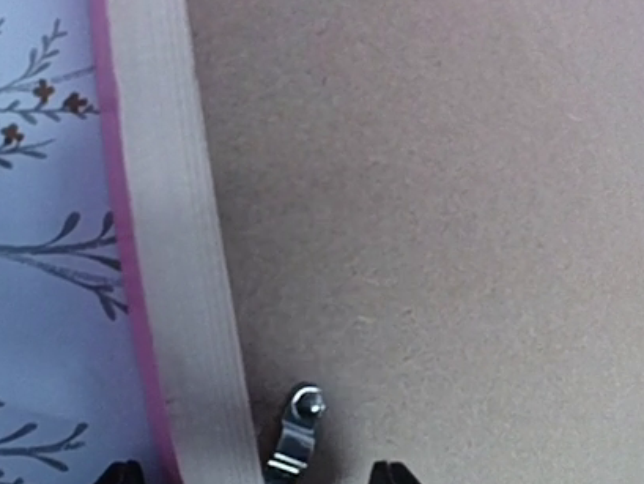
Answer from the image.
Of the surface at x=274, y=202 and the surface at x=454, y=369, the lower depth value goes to the surface at x=274, y=202.
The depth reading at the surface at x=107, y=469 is 8.5 cm.
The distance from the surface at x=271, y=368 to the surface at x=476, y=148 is 8.1 cm.
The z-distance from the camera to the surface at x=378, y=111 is 12.7 cm.
